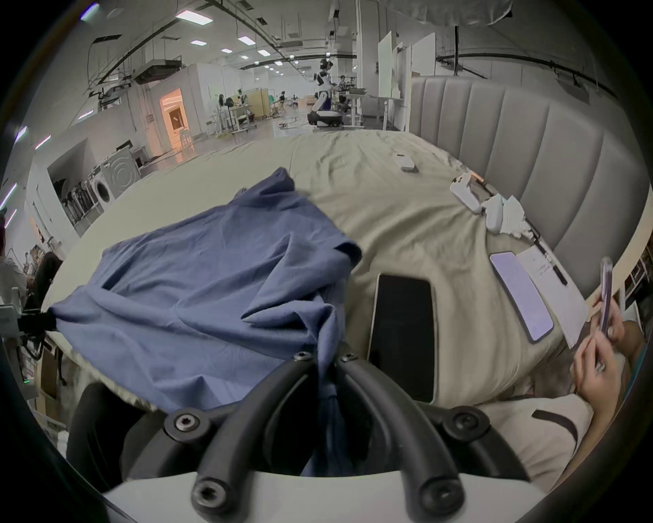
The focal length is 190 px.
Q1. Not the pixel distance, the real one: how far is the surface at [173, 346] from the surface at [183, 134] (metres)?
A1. ~7.321 metres.

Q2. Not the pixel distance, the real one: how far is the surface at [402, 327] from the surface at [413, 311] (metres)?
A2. ~0.024 metres.

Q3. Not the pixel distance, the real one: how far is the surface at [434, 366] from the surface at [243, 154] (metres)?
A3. ~0.878 metres.

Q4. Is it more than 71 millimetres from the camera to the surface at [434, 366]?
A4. Yes.

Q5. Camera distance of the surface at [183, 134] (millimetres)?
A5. ~4178 millimetres.

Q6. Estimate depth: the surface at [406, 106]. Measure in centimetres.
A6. ~243.5 centimetres.

